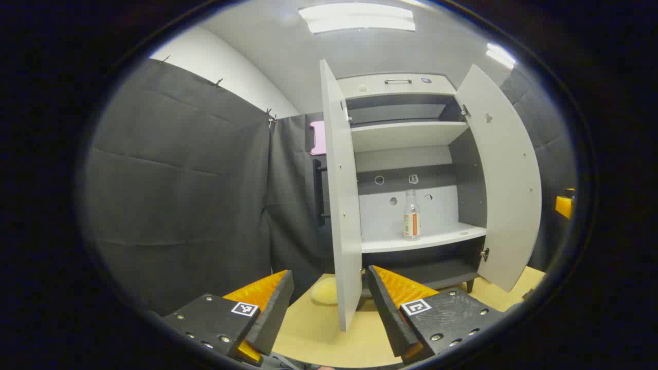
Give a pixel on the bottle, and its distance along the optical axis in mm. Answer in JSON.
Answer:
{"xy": [412, 214], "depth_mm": 528}

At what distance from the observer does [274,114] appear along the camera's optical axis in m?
1.384

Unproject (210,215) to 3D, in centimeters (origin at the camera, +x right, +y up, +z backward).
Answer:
(-61.6, -15.9, -68.4)

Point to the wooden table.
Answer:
(319, 334)

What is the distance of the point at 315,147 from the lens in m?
1.179

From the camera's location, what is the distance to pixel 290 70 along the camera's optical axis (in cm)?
175.0

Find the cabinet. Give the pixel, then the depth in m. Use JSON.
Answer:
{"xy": [406, 139], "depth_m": 0.658}

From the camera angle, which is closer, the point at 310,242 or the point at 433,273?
the point at 433,273

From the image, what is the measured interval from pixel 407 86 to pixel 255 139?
1.080 meters

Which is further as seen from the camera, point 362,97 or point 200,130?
point 200,130

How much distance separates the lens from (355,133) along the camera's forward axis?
60.5 cm

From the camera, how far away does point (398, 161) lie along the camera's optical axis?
0.780 meters

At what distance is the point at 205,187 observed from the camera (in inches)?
27.05

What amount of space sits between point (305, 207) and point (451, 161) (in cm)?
94.1

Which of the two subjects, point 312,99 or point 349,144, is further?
point 312,99

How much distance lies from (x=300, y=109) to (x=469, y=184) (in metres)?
3.266

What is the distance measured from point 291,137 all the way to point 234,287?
1274mm

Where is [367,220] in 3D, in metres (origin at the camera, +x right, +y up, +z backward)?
(0.195, -0.186, -0.806)

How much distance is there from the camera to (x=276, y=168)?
1172mm

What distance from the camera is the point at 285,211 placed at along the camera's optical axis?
3.543 ft
